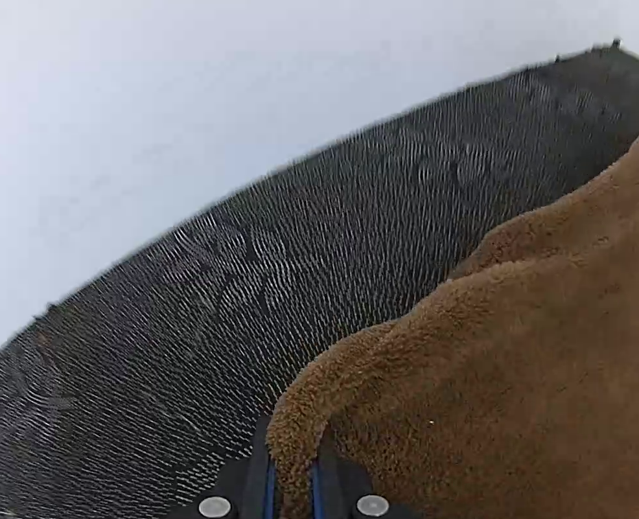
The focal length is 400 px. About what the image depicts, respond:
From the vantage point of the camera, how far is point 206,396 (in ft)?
0.598

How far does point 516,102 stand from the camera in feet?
1.030

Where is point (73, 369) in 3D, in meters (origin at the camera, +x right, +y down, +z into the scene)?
(-0.158, 0.066, 0.214)

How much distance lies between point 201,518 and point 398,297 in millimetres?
148

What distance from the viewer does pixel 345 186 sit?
268mm

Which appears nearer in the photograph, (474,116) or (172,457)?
(172,457)

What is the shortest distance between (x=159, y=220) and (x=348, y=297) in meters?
0.170

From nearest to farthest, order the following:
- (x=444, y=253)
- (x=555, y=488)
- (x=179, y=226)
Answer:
1. (x=555, y=488)
2. (x=444, y=253)
3. (x=179, y=226)

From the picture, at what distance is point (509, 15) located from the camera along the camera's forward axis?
32.5cm

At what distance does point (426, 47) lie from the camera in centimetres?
31.3

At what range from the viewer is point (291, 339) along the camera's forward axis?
0.194 m

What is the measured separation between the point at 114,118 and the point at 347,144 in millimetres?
173

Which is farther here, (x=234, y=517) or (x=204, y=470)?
(x=204, y=470)

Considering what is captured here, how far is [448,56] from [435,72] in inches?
0.90

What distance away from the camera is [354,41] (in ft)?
0.919

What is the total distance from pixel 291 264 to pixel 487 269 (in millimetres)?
114

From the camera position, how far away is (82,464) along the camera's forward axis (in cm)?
16.7

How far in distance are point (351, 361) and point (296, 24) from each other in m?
0.240

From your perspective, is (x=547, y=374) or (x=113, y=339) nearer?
(x=547, y=374)

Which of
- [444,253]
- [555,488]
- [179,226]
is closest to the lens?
[555,488]

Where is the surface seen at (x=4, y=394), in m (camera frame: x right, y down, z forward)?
(-0.235, 0.091, 0.216)

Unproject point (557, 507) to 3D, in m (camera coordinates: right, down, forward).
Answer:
(0.082, 0.078, 0.097)

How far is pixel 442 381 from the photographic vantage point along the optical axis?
0.418ft
